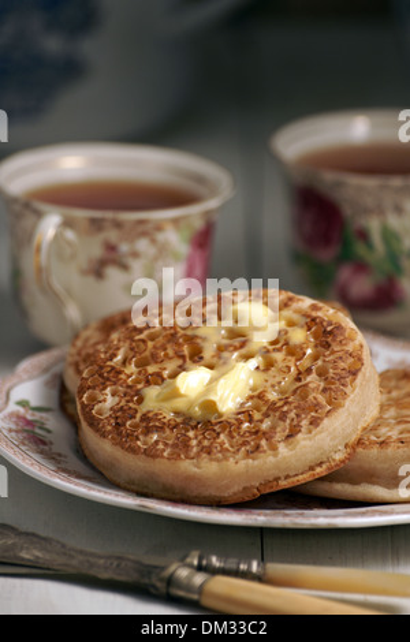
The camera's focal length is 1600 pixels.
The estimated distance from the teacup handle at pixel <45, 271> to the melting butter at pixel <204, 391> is 147 millimetres.
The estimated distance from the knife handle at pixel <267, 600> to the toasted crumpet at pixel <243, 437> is 51 millimetres.
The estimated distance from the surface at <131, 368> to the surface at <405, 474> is 89 millimetres.
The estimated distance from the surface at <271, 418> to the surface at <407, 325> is 195 millimetres.
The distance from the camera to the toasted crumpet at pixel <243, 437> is 455 millimetres.
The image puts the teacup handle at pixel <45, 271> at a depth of 595 millimetres.
